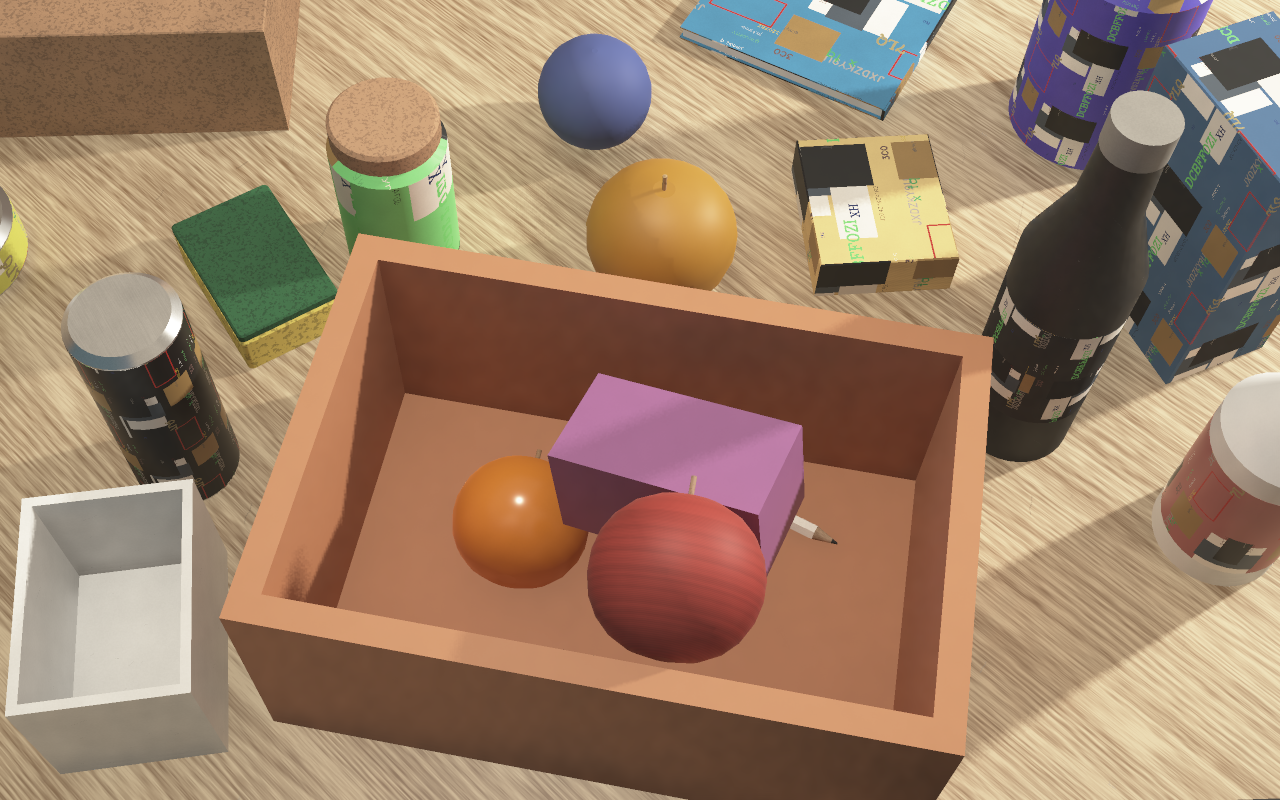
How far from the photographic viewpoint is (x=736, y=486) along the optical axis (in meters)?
0.633

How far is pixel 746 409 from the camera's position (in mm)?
745

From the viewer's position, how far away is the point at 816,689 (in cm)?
71.1

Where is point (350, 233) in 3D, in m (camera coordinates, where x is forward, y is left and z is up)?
(0.802, 0.156, 0.090)

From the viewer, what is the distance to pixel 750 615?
596 millimetres

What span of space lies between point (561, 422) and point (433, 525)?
0.088 metres

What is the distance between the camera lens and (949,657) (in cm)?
59.6

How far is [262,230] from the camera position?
811 millimetres

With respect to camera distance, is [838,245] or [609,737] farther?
[838,245]

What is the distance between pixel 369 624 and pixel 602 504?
0.403ft

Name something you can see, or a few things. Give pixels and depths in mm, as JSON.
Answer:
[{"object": "bottle", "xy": [1076, 282], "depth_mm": 660}, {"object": "block", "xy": [673, 447], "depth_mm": 652}]

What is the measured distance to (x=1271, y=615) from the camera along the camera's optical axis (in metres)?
0.741

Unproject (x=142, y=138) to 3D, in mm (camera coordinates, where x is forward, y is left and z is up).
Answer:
(886, 297, 156)

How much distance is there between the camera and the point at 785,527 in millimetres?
669

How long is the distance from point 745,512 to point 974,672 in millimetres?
175

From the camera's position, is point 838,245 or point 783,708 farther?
point 838,245

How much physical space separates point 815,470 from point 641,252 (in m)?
0.145
